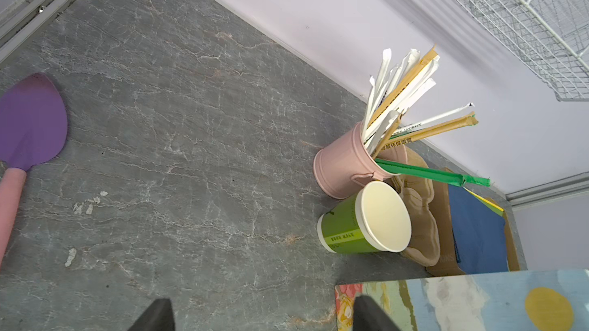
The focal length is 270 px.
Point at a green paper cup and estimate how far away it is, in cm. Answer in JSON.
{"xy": [368, 222], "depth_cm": 34.1}
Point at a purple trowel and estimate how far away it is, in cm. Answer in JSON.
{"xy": [25, 128], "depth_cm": 30.2}
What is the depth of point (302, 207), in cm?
44.0
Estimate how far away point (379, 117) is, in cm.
40.7
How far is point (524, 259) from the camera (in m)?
0.71
